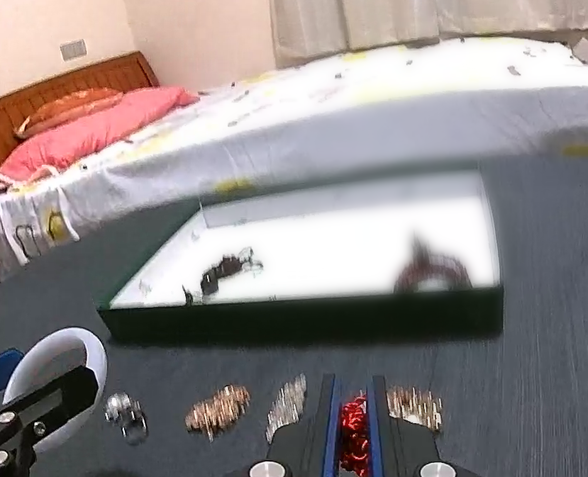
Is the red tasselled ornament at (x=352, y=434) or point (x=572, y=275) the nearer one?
red tasselled ornament at (x=352, y=434)
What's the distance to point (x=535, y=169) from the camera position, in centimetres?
48.4
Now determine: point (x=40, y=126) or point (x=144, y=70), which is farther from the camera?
point (x=144, y=70)
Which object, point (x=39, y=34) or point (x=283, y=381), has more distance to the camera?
point (x=39, y=34)
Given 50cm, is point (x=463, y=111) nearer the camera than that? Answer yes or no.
No.
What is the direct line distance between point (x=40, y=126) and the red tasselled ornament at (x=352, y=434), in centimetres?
176.1
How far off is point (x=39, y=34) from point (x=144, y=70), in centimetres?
73.0
